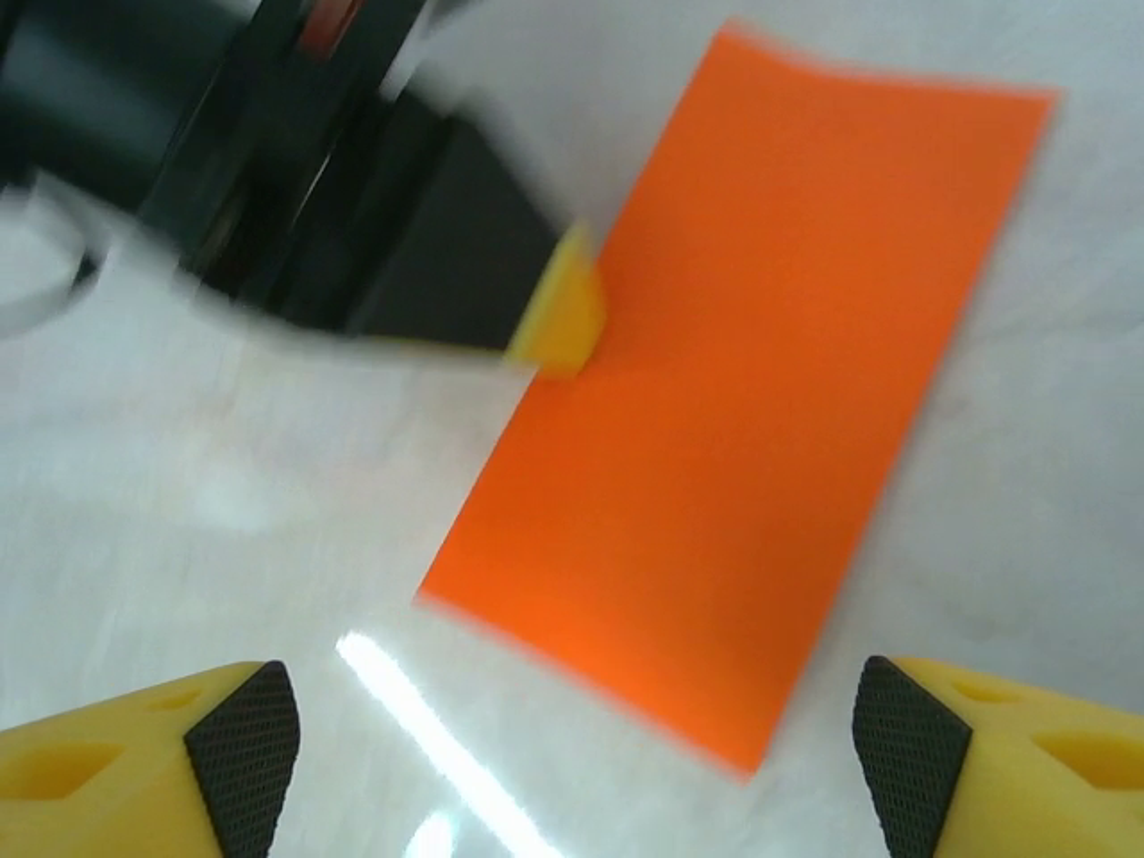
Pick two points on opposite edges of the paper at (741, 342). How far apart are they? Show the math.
Real size ≈ 19.1 cm
Edge pixels: (588, 679), (864, 76)
Apparent size = √((864 − 588)² + (679 − 76)²) = 663 px
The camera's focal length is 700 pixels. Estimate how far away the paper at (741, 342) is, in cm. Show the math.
Depth = focal length × real size / apparent size = 700 × 19.1 / 663 = 20.2 cm
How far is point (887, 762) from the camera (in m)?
0.085
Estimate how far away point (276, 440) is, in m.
0.245
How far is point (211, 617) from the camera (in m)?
0.235
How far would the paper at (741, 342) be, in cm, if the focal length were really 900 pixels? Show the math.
Depth = focal length × real size / apparent size = 900 × 19.1 / 663 = 25.9 cm
